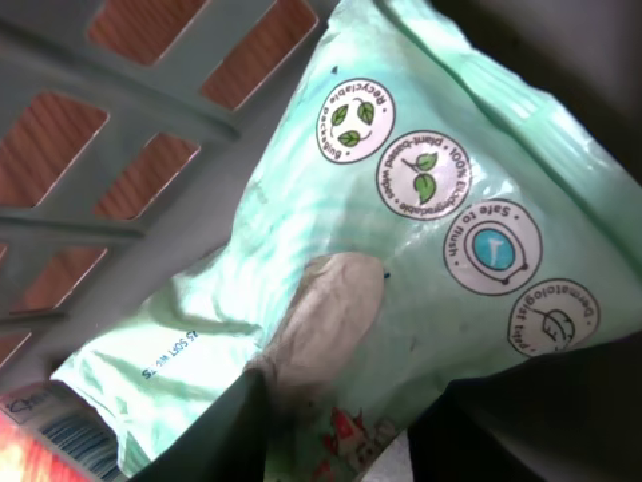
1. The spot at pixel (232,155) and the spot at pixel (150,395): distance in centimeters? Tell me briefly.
Around 5.9 centimeters, point to point.
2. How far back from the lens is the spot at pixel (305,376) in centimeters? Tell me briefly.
Roughly 7.7 centimeters from the viewpoint.
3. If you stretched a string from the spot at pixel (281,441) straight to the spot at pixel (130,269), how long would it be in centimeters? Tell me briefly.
About 7.0 centimeters, straight-line.
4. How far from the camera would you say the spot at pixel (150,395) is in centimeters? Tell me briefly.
About 9.6 centimeters.
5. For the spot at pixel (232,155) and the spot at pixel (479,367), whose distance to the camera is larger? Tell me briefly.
The spot at pixel (232,155), it's more distant.
